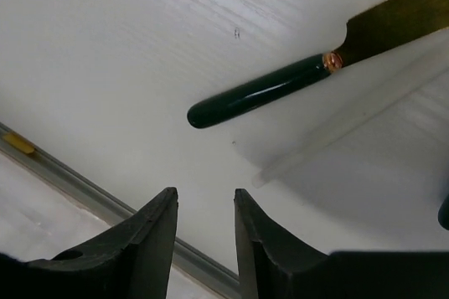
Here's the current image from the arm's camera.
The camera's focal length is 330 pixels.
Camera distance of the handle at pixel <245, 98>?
0.153 m from the camera.
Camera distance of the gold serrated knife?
0.100 m from the camera.
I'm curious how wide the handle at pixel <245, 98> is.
It's about 0.011 m across.
